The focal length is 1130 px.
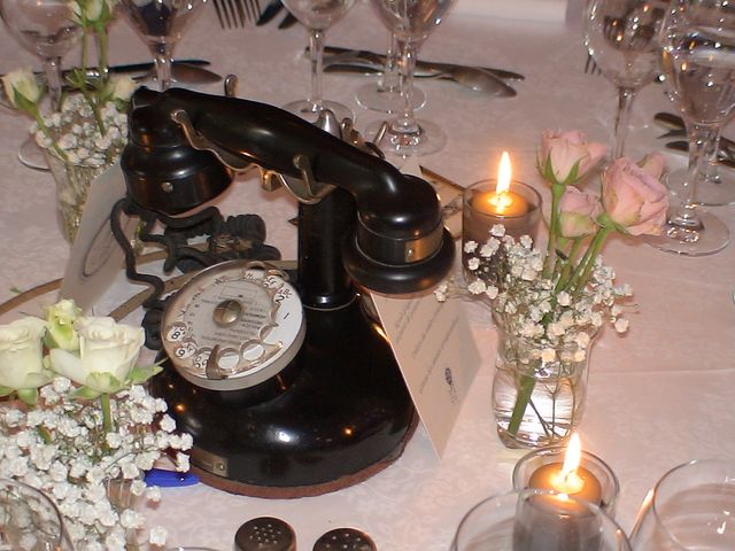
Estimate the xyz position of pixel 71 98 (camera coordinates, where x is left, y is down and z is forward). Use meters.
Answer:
(0.29, -0.18, 1.12)

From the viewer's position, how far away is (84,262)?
1013mm

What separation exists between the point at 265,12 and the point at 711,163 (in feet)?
2.28

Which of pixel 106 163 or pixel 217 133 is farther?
pixel 106 163

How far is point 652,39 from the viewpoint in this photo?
123cm

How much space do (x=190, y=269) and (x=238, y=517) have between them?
33 centimetres

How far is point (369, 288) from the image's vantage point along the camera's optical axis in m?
0.79

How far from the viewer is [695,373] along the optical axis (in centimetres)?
104

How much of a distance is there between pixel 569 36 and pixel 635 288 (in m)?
0.60

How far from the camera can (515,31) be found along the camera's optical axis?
1644 mm

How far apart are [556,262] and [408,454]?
205mm

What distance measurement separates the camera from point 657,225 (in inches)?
32.0

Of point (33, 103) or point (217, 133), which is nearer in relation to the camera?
point (217, 133)

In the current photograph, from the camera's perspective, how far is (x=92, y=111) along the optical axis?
1.10 metres

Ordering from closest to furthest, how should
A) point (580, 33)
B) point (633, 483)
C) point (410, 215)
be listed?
1. point (410, 215)
2. point (633, 483)
3. point (580, 33)

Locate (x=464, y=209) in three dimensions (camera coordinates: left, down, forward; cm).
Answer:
(-9, -6, 109)

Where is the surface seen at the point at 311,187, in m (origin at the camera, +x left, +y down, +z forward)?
(0.04, -0.06, 0.81)

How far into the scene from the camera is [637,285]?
3.80 ft

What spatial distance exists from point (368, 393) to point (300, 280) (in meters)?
0.11

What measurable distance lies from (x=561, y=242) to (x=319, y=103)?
645 millimetres

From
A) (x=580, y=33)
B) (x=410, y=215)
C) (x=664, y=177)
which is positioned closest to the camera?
(x=410, y=215)

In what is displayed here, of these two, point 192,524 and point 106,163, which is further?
point 106,163

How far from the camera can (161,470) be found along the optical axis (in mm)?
911
